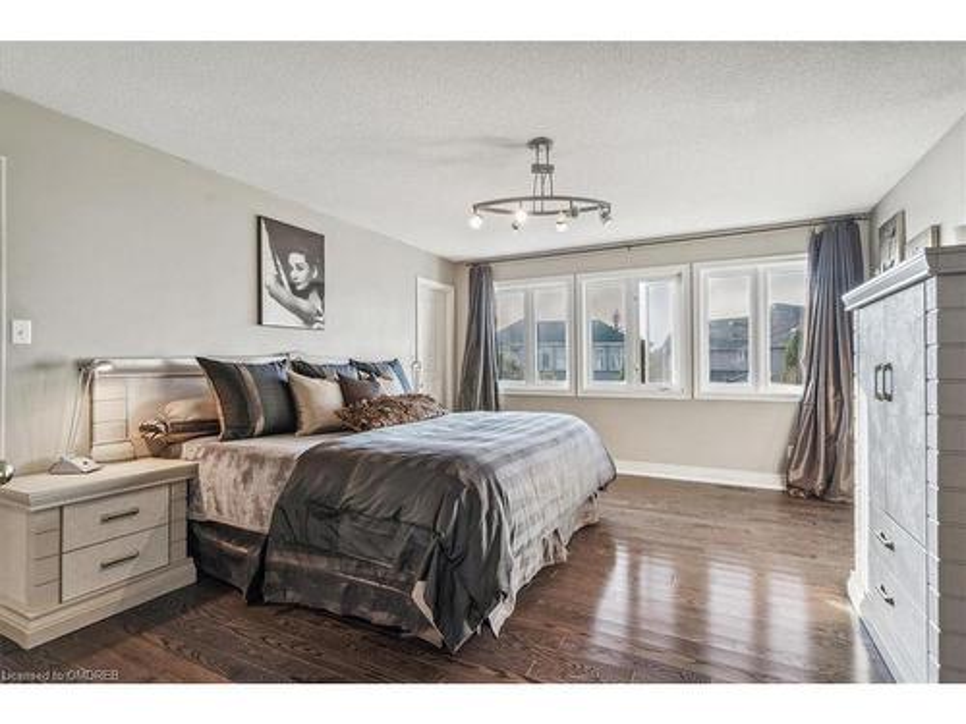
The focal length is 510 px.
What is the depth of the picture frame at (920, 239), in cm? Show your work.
Edge pixels: (905, 246), (941, 233)
Real size ~ 21.4 cm
Size in pixels = sqrt((941 - 905)**2 + (246 - 233)**2) = 38 px
Distance = focal length * real size / size in pixels = 510 * 21.4 / 38 = 287.2 cm
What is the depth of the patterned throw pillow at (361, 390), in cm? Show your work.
Edge pixels: (340, 389), (380, 389)
Real size ~ 25.5 cm
Size in pixels = 380 - 340 = 40 px
Distance = focal length * real size / size in pixels = 510 * 25.5 / 40 = 325.1 cm
